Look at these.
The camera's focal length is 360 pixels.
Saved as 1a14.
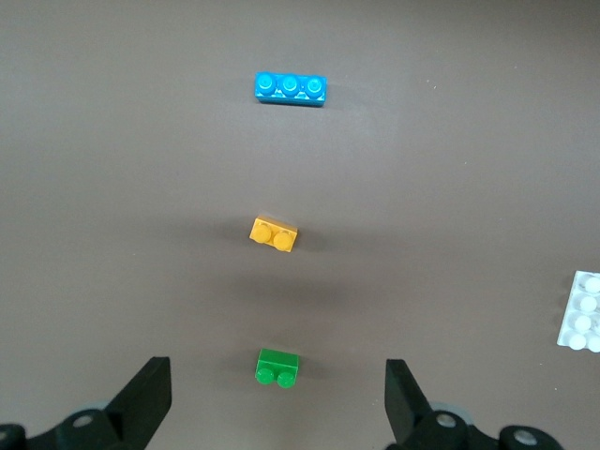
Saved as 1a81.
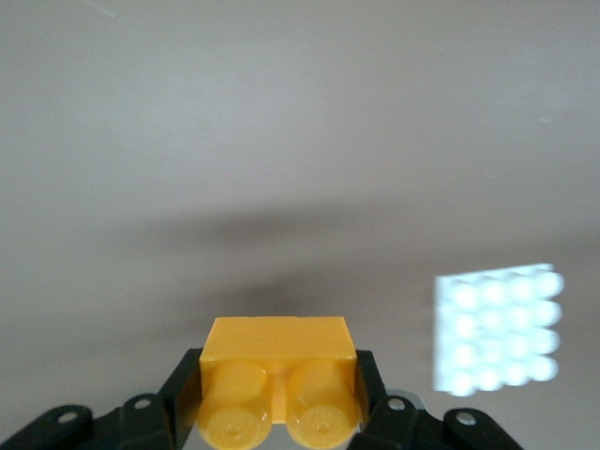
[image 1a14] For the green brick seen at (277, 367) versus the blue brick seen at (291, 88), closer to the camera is the blue brick.
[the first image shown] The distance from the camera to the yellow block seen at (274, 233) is 51.9 centimeters.
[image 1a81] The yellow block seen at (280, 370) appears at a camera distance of 14.2 centimeters.
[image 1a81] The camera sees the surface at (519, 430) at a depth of 42.1 centimeters.
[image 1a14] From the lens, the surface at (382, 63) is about 51.4 centimeters away.
